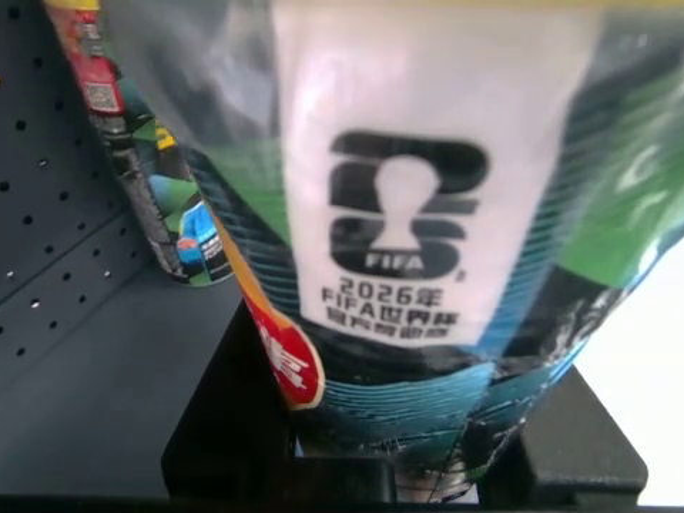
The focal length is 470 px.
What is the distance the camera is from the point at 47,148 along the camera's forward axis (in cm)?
26.4

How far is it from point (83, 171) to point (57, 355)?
12.6cm

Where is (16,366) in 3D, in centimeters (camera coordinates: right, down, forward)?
(-20.9, 7.1, 29.2)

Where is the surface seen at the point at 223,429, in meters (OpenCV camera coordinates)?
(-0.019, 0.027, 0.072)

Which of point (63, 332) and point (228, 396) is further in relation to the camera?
point (63, 332)

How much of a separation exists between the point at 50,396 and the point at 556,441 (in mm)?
313

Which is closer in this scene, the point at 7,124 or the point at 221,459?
the point at 221,459

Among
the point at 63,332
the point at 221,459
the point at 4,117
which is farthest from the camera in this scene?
the point at 63,332

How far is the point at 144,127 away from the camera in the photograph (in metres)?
0.25

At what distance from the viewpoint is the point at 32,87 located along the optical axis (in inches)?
9.63

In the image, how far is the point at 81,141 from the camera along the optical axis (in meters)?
0.28

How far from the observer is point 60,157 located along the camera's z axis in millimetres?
273

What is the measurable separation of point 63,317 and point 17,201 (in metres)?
0.09

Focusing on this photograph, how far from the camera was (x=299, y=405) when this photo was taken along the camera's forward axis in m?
0.07

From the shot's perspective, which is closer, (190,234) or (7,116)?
(7,116)

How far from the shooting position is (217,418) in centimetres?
7.4

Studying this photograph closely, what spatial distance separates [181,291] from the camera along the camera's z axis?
0.35 metres

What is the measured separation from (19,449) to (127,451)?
63 millimetres

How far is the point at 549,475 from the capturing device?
6.8cm

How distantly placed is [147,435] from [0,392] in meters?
0.10

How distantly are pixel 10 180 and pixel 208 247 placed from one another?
0.12 meters

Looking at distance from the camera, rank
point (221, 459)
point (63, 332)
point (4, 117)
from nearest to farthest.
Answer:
point (221, 459) → point (4, 117) → point (63, 332)

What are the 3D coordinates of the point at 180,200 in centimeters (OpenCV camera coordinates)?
(-10.3, -3.6, 29.5)
